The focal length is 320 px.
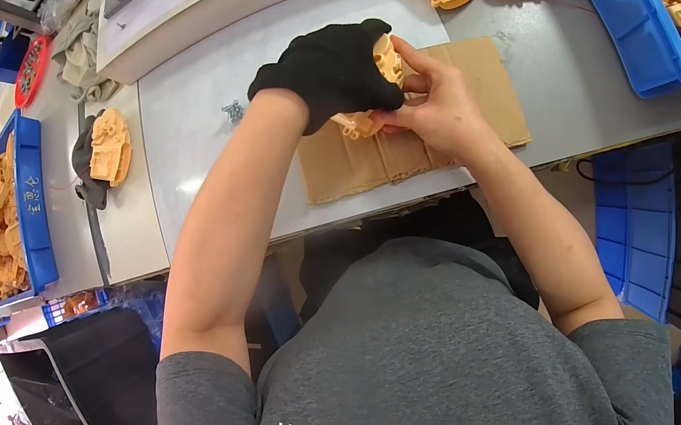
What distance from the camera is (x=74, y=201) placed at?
1.302 ft

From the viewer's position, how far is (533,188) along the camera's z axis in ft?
0.75

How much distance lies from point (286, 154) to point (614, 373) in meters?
0.28

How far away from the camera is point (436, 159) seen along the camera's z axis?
12.02 inches

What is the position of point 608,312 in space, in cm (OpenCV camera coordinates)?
(25.3, 9.1, 21.2)

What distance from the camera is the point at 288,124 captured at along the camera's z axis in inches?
7.63

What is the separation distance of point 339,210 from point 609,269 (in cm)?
113.9

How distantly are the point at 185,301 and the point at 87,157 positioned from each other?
1.089 feet

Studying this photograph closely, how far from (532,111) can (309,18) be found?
0.889 feet

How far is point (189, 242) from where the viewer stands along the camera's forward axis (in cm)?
20.3

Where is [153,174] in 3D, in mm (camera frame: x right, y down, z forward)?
(-245, -53, 366)

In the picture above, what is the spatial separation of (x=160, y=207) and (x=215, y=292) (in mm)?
227

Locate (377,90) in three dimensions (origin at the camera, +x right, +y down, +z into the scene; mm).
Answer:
(28, -94, 232)

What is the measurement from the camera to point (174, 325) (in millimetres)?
205

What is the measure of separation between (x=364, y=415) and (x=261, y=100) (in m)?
0.21

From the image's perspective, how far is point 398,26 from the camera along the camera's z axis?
0.31 metres

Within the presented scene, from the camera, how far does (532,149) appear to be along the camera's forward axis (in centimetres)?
29.6

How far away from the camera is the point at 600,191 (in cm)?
86.0
